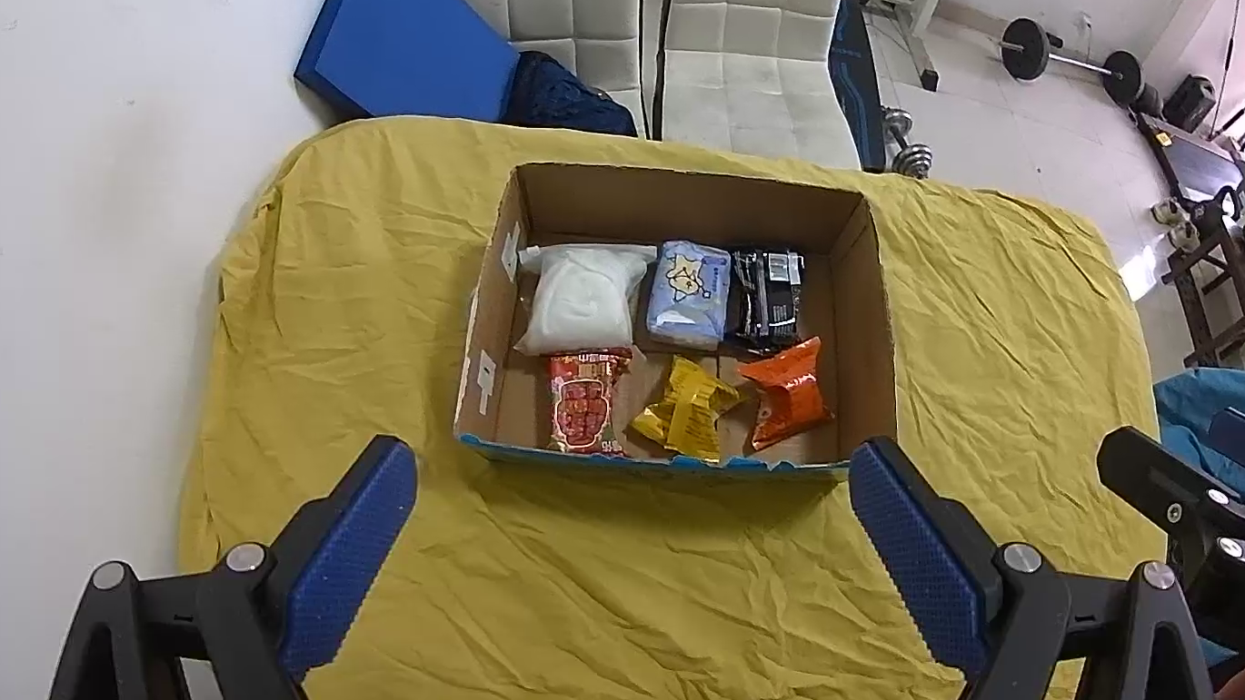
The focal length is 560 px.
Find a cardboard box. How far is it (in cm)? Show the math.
Location: (552, 202)
Edges: (672, 467), (692, 172)
Apparent size = √((692 - 672)² + (467 - 172)²) = 296 px
True size ≈ 26.7 cm
Depth = focal length · true size / apparent size = 560 · 26.7 / 296 = 50.5 cm
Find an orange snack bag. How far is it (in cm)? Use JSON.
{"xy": [790, 407], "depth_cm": 45.2}
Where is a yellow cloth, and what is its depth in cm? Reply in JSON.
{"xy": [552, 624], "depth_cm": 39.7}
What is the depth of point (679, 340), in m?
0.512
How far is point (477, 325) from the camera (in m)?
0.427
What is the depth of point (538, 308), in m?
0.480
